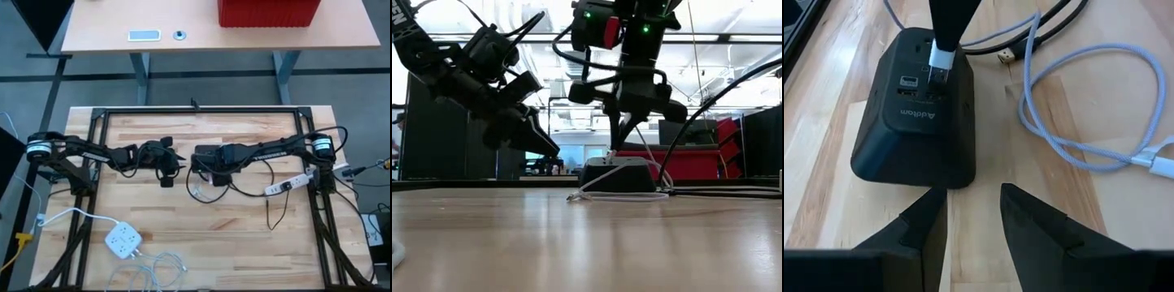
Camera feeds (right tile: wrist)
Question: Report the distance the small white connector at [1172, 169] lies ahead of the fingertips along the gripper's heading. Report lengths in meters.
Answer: ~0.042 meters.

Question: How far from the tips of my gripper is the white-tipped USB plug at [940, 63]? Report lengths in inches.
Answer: ~3.7 inches.

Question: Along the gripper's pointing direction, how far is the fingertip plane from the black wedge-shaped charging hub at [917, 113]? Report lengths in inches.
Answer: ~2.5 inches.

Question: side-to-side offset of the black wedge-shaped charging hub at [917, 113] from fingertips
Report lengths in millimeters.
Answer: Left: 30 millimeters.

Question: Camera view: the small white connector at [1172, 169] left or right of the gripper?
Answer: Right.

